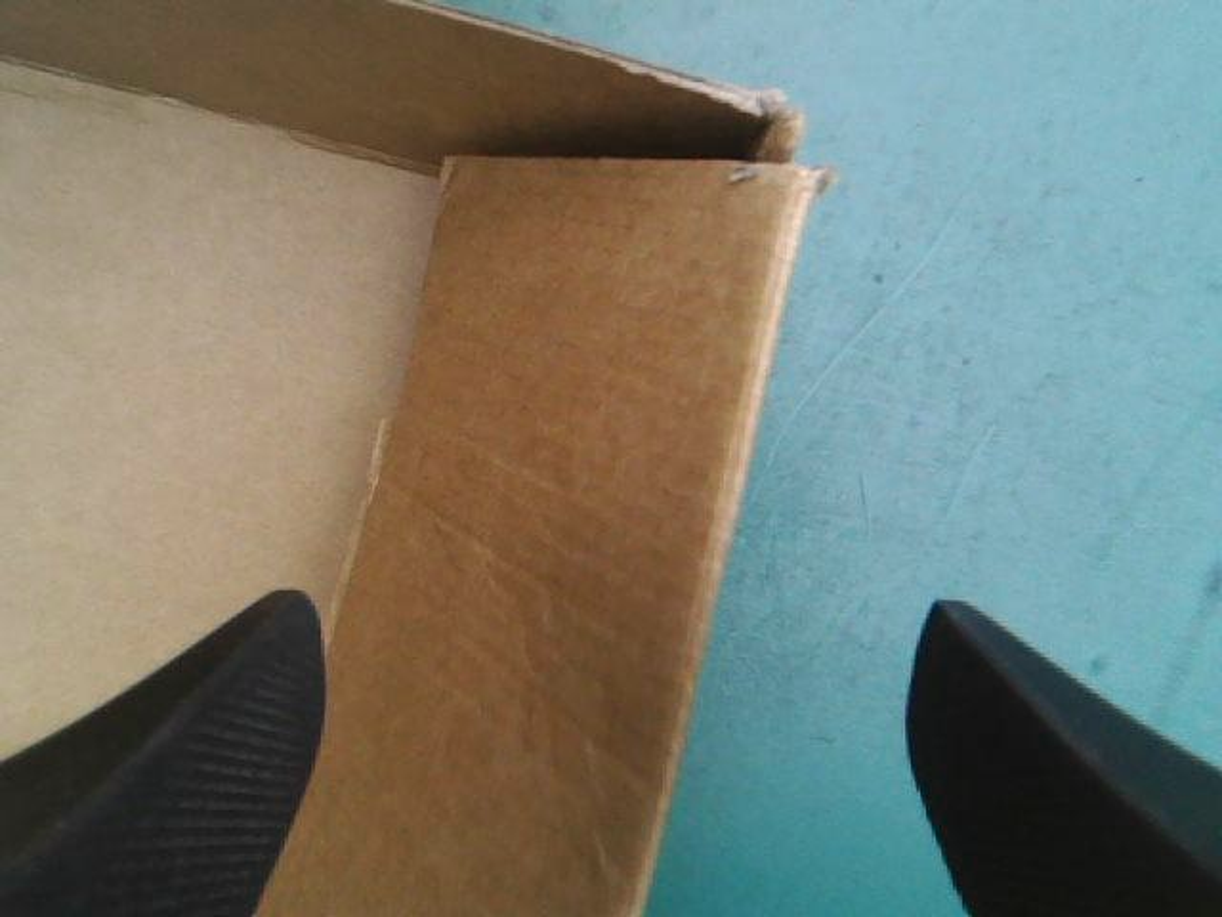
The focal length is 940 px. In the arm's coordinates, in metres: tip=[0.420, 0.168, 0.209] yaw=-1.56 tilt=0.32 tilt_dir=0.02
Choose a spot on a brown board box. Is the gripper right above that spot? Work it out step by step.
Brown board box: pixel (392, 297)
Spot straight below the gripper: (617, 621)
Offset right in the picture ≈ -0.057 m
Offset up in the picture ≈ 0.056 m
Picture right, in the arm's axes = (cos(yaw), sin(yaw)) = (cos(-1.56), sin(-1.56)) = (0.011, -1.000)
Picture up, in the arm's axes = (-sin(yaw), cos(yaw)) = (1.000, 0.011)
Move = offset right · picture right + offset up · picture up = -0.057 · (0.011, -1.000) + 0.056 · (1.000, 0.011) = (0.055, 0.058) m
New position = tip + move = (0.420, 0.168) + (0.055, 0.058) = (0.475, 0.226) m
Length of the move = √(0.055² + 0.058²) = 0.080 m
Lined up (within 0.02 m)? 0.080 ≥ 0.02, so no
